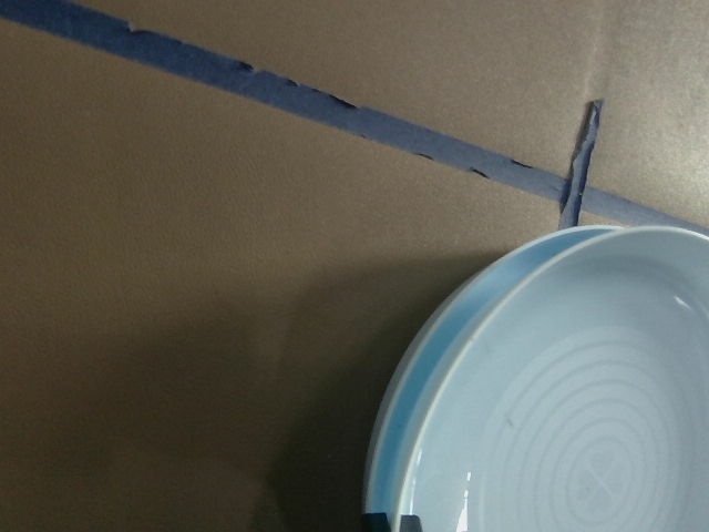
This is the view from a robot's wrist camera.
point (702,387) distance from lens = 8 in
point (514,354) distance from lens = 7 in
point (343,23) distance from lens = 6 in
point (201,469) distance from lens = 6 in
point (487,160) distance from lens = 7 in
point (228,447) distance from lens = 6 in
